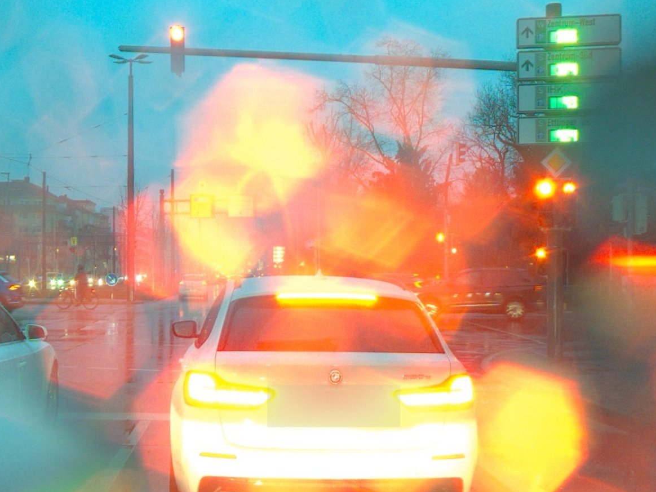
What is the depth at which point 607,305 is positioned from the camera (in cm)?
3812

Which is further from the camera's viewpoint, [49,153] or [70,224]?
[70,224]

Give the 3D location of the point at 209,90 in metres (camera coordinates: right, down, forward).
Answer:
(-8.89, -11.16, 68.19)

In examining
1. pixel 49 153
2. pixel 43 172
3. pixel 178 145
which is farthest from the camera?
pixel 178 145

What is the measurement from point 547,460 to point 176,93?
65.4 metres

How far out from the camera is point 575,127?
16674 millimetres

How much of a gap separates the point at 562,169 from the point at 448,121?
7.21 ft

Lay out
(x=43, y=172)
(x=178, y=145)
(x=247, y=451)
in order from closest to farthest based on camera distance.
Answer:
(x=247, y=451) → (x=43, y=172) → (x=178, y=145)

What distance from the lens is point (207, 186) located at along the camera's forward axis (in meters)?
69.0

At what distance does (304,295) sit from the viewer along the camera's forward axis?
5013 millimetres

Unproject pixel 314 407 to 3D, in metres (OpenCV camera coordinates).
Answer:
(-0.08, 0.82, 4.84)

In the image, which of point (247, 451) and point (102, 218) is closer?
point (247, 451)

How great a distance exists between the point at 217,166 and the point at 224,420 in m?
64.8

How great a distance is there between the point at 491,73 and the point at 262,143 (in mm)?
52981

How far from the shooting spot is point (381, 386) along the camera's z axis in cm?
489

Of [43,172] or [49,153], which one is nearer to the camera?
[49,153]

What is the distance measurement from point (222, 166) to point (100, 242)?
2597 cm

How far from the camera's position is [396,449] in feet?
15.9

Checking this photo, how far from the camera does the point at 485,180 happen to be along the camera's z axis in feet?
55.8

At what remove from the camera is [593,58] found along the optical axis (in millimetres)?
16623

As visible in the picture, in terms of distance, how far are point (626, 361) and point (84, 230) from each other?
36.6 metres

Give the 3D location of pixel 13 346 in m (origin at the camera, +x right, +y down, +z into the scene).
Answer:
(-2.48, 0.75, 7.02)

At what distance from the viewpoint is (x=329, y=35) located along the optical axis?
16.0 feet
